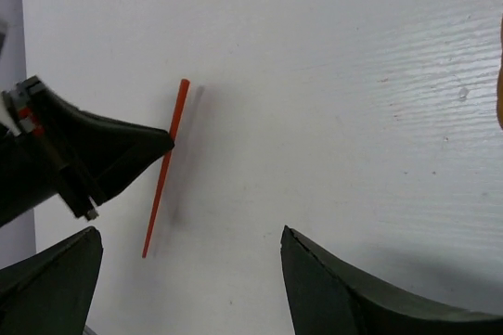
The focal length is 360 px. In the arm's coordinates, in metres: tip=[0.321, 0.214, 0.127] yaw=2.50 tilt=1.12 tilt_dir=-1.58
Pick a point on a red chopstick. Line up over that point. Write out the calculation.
Red chopstick: at (184, 86)
Going straight down, the gripper lands at: (343, 216)
Gap right in the picture ≈ -0.148 m
Gap up in the picture ≈ 0.101 m
Picture right, in the arm's axes = (cos(yaw), sin(yaw)) = (cos(2.50), sin(2.50)) = (-0.801, 0.598)
Picture up, in the arm's axes = (-sin(yaw), cos(yaw)) = (-0.598, -0.801)
Move = gap right × picture right + gap up × picture up = -0.148 × (-0.801, 0.598) + 0.101 × (-0.598, -0.801) = (0.058, -0.169) m
Goal = tip + move = (0.321, 0.214) + (0.058, -0.169) = (0.379, 0.045) m
Distance to move = √(0.058² + (-0.169)²) = 0.179 m
Lined up before moving (within 0.02 m)? 0.179 ≥ 0.02, so no
